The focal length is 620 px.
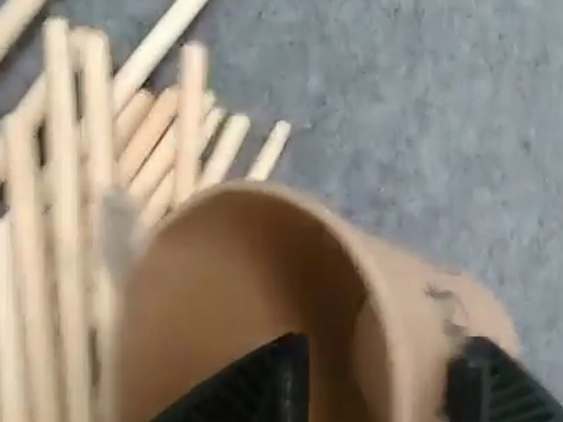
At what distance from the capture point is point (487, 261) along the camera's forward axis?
0.792 ft

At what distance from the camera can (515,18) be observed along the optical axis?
0.256 m

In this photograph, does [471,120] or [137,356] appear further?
[471,120]

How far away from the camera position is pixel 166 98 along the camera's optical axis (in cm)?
15.7

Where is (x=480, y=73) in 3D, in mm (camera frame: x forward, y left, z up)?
(241, -78, 54)

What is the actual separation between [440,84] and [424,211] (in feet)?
0.156

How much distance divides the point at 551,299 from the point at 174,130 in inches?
7.68

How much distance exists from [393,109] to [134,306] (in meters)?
0.112

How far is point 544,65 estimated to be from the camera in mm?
269

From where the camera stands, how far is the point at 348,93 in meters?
0.199

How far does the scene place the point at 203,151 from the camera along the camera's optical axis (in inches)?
6.48

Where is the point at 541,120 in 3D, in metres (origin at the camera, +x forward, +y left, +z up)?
(0.267, -0.115, 0.040)

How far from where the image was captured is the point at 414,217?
0.709ft

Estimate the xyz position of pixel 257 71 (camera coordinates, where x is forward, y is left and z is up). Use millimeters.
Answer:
(179, 6, 39)

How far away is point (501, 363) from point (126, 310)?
0.083m

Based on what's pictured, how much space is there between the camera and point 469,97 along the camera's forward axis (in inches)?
9.33

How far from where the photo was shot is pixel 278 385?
0.379 ft

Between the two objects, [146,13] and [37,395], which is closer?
[37,395]

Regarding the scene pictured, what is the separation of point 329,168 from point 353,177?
0.011 metres

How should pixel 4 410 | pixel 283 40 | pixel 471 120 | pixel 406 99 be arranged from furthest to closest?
pixel 471 120 → pixel 406 99 → pixel 283 40 → pixel 4 410

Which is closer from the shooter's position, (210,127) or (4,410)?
(4,410)

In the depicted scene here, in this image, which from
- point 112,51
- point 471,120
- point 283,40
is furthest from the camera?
point 471,120

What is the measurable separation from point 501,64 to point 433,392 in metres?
0.178
